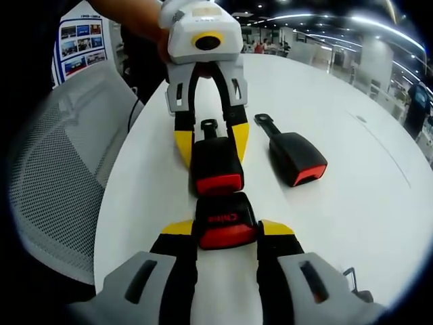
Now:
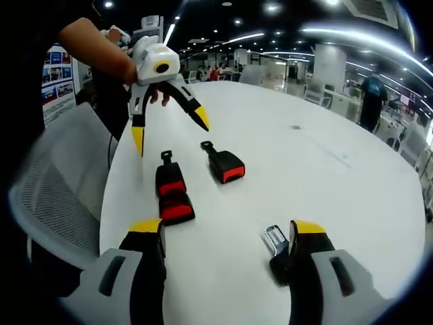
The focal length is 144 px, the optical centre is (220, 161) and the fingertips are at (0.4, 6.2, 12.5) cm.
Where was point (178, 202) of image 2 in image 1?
[235, 218]
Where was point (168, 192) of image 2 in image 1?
[213, 189]
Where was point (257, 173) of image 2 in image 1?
[334, 176]
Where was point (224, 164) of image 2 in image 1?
[300, 160]
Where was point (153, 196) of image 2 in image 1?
[185, 182]
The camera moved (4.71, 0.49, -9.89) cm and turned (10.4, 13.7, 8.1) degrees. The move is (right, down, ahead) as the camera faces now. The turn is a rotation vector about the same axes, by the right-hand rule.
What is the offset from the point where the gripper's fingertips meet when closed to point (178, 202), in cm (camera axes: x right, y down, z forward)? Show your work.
Same point in image 1: (235, 218)
Lens distortion: small
Corrected for the turn = (235, 218) rotated by (-10.4, -13.7, -8.1) degrees = (211, 250)
Shift in y = 250 − 202 = 48 px
Pixels from centre = 250 − 161 = 89 px
Depth = (focal length × move down − pixels from centre × move ahead) ÷ shift = (144 × 0.49 − 89 × (-9.89)) ÷ 48 = (70.56 − (-880.21)) ÷ 48 = 950.77 ÷ 48 = 19.8 cm
Right of the camera ≈ -6.1 cm
Down from the camera ≈ 5.9 cm
From the fingertips = (right, down, depth) − fingertips = (-6.1, 5.9, 19.8) − (0.4, 6.2, 12.5) = (-6.5, -0.3, 7.3) cm
Between the fingers? no
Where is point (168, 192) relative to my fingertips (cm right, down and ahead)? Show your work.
Same point in image 1: (213, 189)
Lens distortion: small
Corrected for the turn = (213, 189) rotated by (-10.4, -13.7, -8.1) degrees = (182, 223)
Shift in y = 223 − 192 = 31 px
Pixels from centre = 223 − 161 = 62 px
Depth = (focal length × move down − pixels from centre × move ahead) ÷ shift = (144 × 0.49 − 62 × (-9.89)) ÷ 31 = (70.56 − (-613.18)) ÷ 31 = 683.74 ÷ 31 = 22.1 cm
Right of the camera ≈ -8.6 cm
Down from the camera ≈ 5.1 cm
From the fingertips = (right, down, depth) − fingertips = (-8.6, 5.1, 22.1) − (0.4, 6.2, 12.5) = (-9.0, -1.1, 9.6) cm
Between the fingers? no
